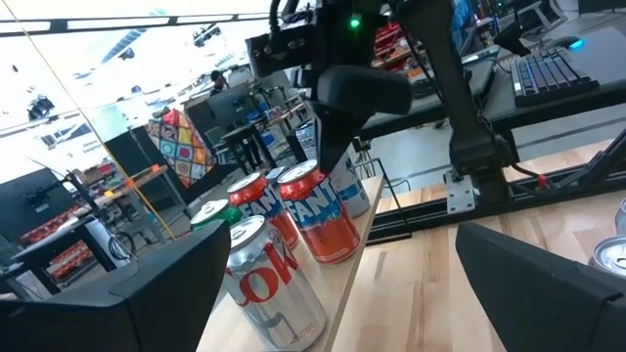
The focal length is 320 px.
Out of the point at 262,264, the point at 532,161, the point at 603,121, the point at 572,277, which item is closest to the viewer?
the point at 572,277

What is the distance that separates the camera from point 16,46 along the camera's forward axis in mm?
3532

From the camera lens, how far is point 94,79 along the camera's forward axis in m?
4.072

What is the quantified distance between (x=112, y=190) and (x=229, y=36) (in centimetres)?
270.6

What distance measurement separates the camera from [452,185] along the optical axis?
26.85 inches

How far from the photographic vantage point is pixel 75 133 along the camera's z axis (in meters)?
3.901

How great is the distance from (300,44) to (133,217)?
4.274m

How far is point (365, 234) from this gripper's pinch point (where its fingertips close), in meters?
0.337

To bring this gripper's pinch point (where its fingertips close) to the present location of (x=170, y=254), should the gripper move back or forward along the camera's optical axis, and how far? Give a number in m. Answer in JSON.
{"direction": "back", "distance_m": 0.033}

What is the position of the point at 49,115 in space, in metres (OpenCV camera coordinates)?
(-3.146, -0.745, 3.697)

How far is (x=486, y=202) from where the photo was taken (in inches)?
22.44

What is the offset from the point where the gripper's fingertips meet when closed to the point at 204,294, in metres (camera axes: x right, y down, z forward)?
(-0.041, 0.013, -0.023)

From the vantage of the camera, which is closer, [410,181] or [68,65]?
[410,181]

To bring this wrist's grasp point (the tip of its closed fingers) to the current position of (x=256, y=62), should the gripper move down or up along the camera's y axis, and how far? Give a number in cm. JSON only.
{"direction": "up", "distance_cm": 11.0}

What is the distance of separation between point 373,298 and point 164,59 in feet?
16.416

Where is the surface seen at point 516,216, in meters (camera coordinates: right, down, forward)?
(0.345, 0.065, 0.539)

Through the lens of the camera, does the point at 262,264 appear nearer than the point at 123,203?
Yes

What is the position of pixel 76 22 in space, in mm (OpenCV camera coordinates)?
(-1990, -1306, 2607)

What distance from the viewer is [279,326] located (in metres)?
0.274

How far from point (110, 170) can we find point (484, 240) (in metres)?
4.474

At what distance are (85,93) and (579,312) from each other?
506.3 centimetres

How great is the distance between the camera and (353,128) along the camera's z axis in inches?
11.50

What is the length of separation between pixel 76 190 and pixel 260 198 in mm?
3289

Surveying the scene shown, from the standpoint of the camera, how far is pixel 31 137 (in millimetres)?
3572

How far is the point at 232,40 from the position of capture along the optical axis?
4.729 metres

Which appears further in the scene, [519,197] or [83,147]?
[83,147]

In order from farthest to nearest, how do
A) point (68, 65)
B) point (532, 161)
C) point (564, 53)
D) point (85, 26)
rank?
point (68, 65), point (85, 26), point (564, 53), point (532, 161)
